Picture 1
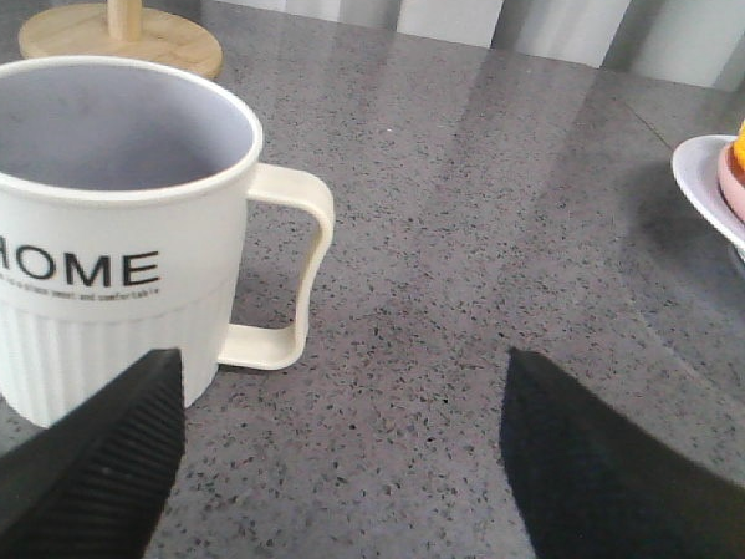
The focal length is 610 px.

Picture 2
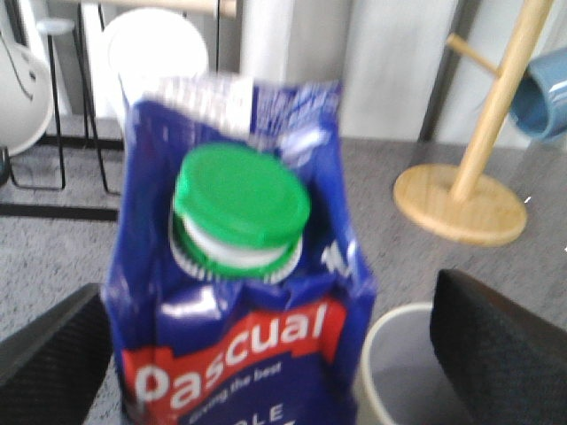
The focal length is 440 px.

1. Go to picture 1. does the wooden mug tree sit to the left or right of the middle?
left
